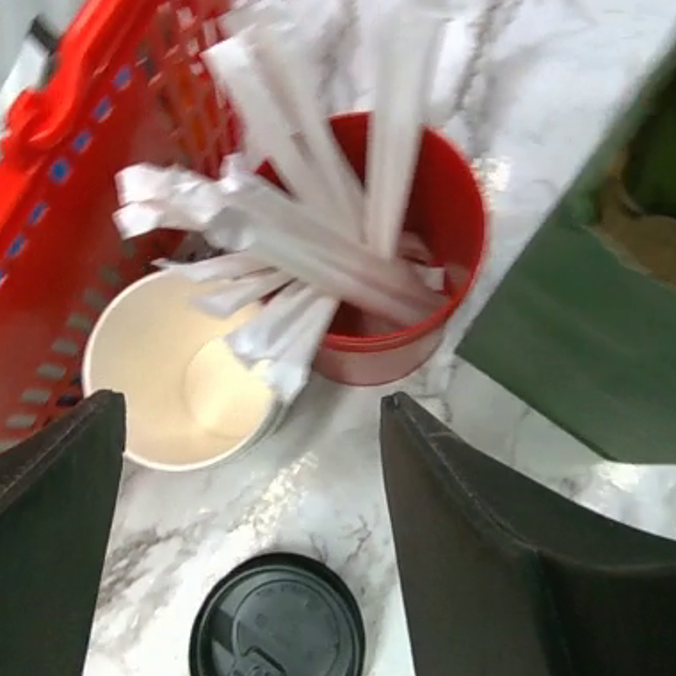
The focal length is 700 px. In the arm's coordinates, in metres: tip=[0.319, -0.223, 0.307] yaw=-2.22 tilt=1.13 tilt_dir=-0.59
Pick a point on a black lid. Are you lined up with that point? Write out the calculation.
Black lid: at (278, 646)
Going straight down, the gripper lands at: (330, 465)
Error right in the picture ≈ -0.028 m
Error up in the picture ≈ -0.098 m
Picture right, in the arm's axes = (cos(yaw), sin(yaw)) = (cos(-2.22), sin(-2.22)) = (-0.605, -0.797)
Picture up, in the arm's axes = (-sin(yaw), cos(yaw)) = (0.797, -0.605)
Move = error right × picture right + error up × picture up = -0.028 × (-0.605, -0.797) + (-0.098) × (0.797, -0.605) = (-0.061, 0.082) m
Goal = tip + move = (0.319, -0.223) + (-0.061, 0.082) = (0.258, -0.141) m
Distance to move = √((-0.061)² + 0.082²) = 0.102 m
Lined up (within 0.02 m)? 0.102 ≥ 0.02, so no
